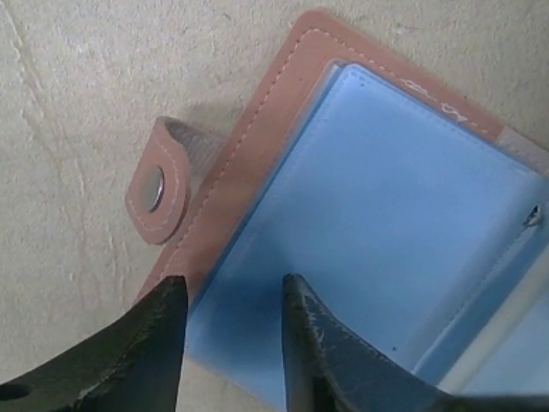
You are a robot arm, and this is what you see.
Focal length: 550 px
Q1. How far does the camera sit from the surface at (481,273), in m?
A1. around 0.153 metres

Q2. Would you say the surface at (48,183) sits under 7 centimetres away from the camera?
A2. no

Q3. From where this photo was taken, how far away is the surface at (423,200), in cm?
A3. around 14.7 centimetres

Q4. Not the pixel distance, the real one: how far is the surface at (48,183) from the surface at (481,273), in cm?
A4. around 12.4 centimetres

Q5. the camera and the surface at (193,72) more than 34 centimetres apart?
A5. no

